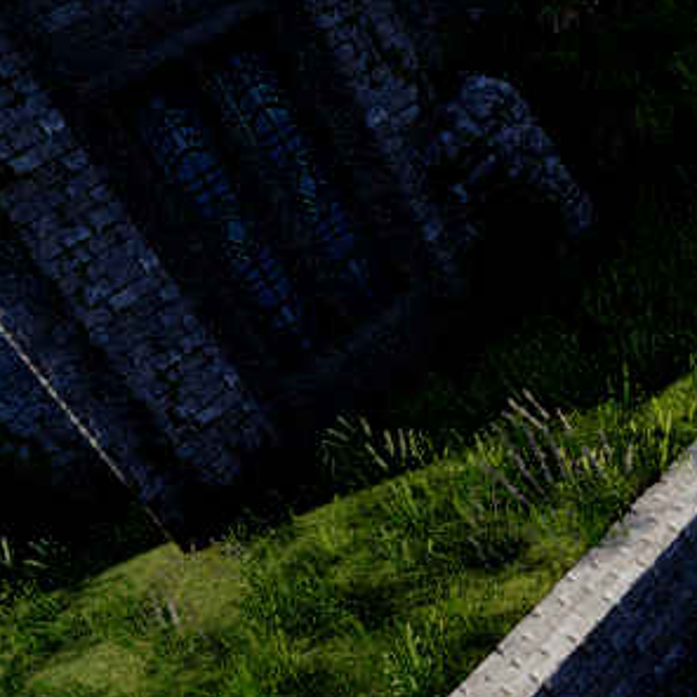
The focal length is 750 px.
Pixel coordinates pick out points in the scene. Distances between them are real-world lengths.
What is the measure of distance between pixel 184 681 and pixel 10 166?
4851 millimetres

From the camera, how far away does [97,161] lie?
299 inches

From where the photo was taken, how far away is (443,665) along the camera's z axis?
5.53 metres

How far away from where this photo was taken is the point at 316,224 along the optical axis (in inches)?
347

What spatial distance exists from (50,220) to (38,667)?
15.3 ft

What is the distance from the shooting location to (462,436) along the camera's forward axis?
769 centimetres

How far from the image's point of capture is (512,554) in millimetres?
6106

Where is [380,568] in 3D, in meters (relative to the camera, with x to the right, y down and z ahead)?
(0.30, 1.94, 6.59)

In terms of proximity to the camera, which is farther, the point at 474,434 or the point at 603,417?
the point at 474,434

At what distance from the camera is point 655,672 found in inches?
210

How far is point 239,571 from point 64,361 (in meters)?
2.71

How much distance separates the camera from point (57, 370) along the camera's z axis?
7669 millimetres

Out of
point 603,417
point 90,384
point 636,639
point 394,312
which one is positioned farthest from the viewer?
point 394,312

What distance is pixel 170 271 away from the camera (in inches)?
316

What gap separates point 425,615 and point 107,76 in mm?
5709

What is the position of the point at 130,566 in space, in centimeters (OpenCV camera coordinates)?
(-249, 253, 895)

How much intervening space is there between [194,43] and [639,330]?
5.32 metres

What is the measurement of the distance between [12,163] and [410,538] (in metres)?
4.90

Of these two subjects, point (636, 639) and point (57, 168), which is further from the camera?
point (57, 168)

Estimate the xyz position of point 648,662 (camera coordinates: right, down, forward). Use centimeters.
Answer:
(218, 228, 528)

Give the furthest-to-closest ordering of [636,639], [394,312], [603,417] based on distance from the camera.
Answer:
1. [394,312]
2. [603,417]
3. [636,639]

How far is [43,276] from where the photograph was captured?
7351mm
